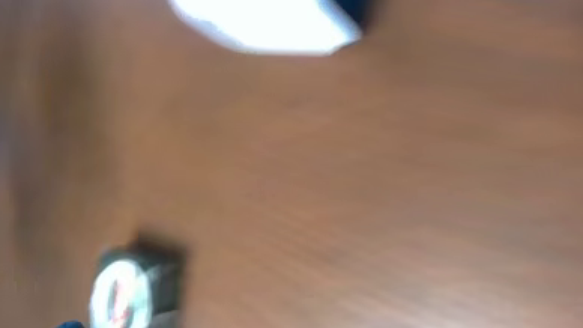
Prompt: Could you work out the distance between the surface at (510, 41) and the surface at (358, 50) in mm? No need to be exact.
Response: about 79 mm

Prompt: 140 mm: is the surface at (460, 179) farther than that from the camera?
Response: yes

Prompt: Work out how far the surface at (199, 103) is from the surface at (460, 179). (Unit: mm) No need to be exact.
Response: about 189 mm

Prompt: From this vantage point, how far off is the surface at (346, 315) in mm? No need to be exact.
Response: about 252 mm

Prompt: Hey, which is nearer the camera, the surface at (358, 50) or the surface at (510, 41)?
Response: the surface at (510, 41)

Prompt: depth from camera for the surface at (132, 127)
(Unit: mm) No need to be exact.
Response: about 384 mm

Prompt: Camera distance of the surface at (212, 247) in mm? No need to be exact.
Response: about 319 mm

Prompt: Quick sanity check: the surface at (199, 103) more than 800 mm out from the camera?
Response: no

